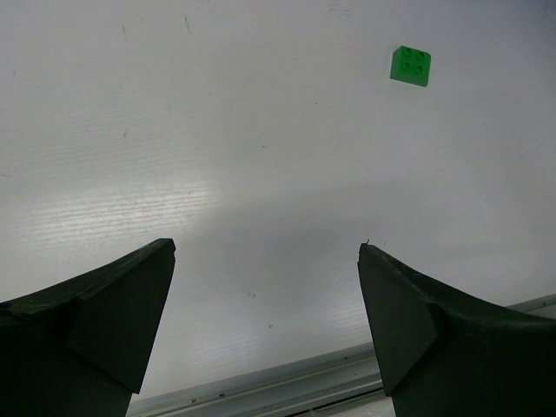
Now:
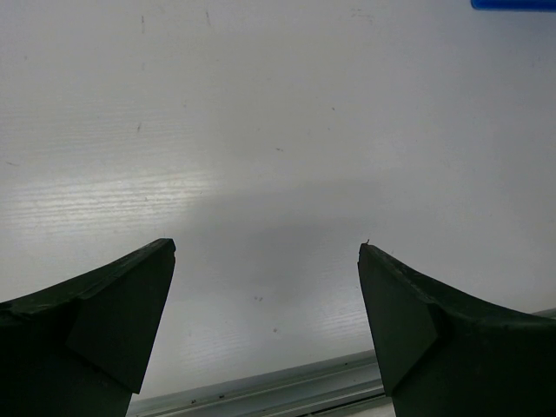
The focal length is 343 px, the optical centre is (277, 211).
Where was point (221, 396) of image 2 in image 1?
[222, 394]
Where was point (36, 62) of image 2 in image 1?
[24, 76]
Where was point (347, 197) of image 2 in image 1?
[336, 190]
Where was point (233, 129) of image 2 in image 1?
[217, 129]
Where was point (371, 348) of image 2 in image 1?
[371, 344]
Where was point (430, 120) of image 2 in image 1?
[416, 108]
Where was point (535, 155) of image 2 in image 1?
[529, 137]
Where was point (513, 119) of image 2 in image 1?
[504, 102]
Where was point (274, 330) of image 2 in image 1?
[270, 326]
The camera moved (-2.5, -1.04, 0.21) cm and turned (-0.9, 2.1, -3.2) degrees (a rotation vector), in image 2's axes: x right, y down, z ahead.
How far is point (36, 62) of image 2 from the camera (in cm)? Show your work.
Match in image 1: (24, 76)
Lens distortion: small
Corrected for the turn = (24, 76) rotated by (0.9, -2.1, 3.2) degrees = (11, 51)
Disparity in x = 11 − 36 = -25 px
Pixels from centre = 11 − 277 = -266 px
Depth = (focal length × move right − pixels from centre × move ahead) ÷ disparity = (343 × (-2.5) − (-266) × 0.21) ÷ (-25) = (-857.5 − (-55.86)) ÷ (-25) = -801.64 ÷ (-25) = 32.1 cm
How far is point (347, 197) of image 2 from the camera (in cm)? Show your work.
Match in image 1: (336, 190)
Lens distortion: small
Corrected for the turn = (336, 190) rotated by (0.9, -2.1, 3.2) degrees = (324, 188)
Disparity in x = 324 − 347 = -23 px
Pixels from centre = 324 − 277 = 47 px
Depth = (focal length × move right − pixels from centre × move ahead) ÷ disparity = (343 × (-2.5) − 47 × 0.21) ÷ (-23) = (-857.5 − 9.87) ÷ (-23) = -867.37 ÷ (-23) = 37.7 cm
